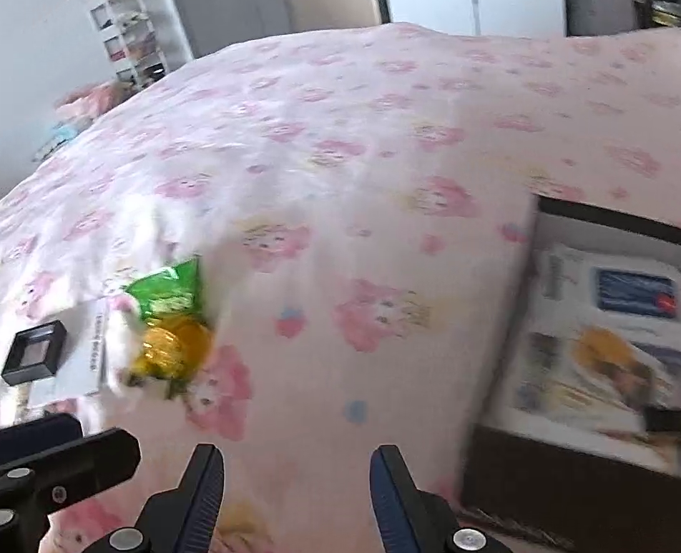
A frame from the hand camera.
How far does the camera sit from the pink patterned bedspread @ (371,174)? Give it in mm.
It's 559 millimetres away.
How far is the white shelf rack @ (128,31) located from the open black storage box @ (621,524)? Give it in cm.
That's roughly 273.7 centimetres.
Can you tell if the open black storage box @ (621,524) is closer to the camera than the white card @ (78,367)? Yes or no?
Yes.
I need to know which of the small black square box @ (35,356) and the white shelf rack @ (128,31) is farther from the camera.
The white shelf rack.
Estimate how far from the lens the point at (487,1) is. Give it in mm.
Around 1496 millimetres.
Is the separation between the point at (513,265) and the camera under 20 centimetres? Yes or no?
No.
